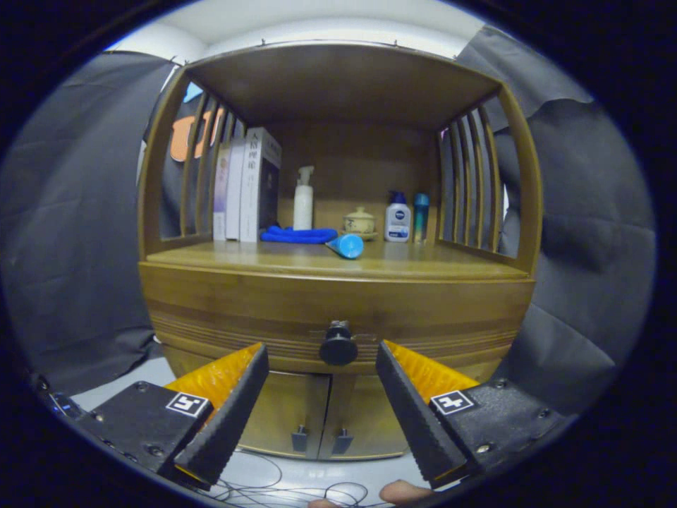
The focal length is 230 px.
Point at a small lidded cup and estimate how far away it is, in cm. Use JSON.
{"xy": [358, 222], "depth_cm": 48.7}
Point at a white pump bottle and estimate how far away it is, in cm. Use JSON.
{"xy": [302, 200], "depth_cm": 51.8}
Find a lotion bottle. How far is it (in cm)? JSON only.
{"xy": [398, 217], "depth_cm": 52.0}
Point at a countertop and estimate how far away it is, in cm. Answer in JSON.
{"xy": [429, 266], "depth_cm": 25.9}
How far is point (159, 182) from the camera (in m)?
0.247
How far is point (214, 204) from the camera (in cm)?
41.6
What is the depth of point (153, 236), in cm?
25.5
